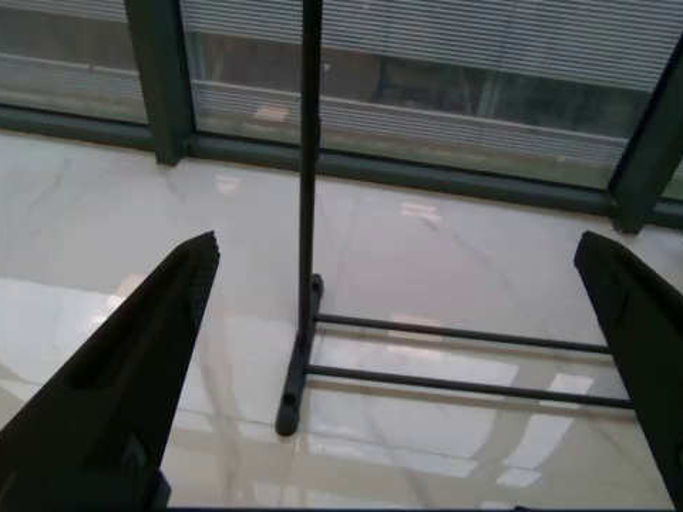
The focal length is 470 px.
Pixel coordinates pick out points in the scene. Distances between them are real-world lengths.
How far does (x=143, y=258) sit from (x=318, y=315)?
464 millimetres

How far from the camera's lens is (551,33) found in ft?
4.08

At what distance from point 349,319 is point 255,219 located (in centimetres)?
45.8

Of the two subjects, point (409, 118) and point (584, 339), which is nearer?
point (584, 339)

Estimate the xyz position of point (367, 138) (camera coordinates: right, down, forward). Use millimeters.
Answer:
(86, -380, 1510)

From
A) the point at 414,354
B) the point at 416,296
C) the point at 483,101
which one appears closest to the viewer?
the point at 414,354

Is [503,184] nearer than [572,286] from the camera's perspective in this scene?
No

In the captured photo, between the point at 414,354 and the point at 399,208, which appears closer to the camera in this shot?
the point at 414,354

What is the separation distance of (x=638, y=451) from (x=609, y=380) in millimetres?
163

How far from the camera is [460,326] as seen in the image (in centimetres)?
107.0

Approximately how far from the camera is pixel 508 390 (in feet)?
3.00

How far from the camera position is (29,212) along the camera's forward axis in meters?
1.24

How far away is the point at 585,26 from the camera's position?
1221 mm

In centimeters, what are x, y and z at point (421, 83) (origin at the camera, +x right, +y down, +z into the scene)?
(23.9, -51.4, 137.8)

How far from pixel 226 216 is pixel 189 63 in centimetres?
52.5

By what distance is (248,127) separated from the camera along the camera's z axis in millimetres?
1542

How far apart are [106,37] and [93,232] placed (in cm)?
63.1

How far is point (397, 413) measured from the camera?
34.51 inches

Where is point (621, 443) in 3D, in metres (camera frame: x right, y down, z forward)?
(0.536, 0.359, 0.865)

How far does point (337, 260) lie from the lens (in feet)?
3.96

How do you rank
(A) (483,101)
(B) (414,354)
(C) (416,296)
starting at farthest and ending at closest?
(A) (483,101), (C) (416,296), (B) (414,354)

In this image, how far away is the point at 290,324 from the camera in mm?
1027

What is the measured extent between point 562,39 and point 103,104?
1418 millimetres
